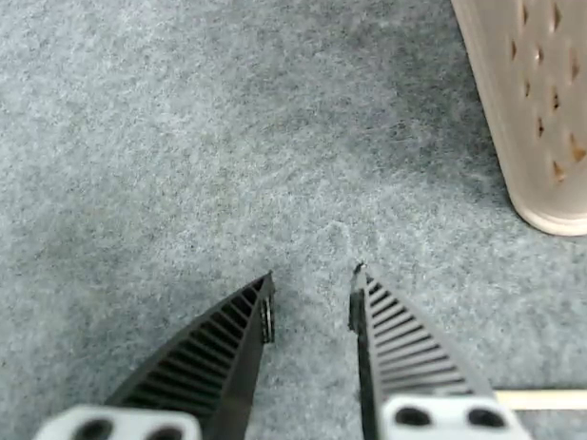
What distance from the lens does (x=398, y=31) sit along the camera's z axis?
194 mm

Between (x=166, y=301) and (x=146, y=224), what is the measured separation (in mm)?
38

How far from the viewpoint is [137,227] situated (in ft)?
0.643

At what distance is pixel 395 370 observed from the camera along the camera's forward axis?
0.088 meters

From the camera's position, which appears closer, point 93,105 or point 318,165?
point 318,165

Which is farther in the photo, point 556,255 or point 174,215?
point 174,215

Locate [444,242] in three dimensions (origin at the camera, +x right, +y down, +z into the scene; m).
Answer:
(0.057, 0.009, 0.161)

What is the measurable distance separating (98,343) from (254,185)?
0.093m

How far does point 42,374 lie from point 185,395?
5.26 inches

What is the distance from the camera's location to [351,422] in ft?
0.490

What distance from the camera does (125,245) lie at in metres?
0.194

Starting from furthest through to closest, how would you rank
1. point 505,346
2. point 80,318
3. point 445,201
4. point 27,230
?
point 27,230
point 80,318
point 445,201
point 505,346

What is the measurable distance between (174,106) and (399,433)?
0.184 meters

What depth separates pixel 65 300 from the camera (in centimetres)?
19.3

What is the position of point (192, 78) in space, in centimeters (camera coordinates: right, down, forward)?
(-5.0, -7.1, 21.6)

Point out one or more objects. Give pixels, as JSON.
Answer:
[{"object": "basket", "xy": [545, 100]}]

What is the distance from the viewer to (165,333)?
0.176 meters

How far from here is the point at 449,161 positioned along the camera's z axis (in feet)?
0.560
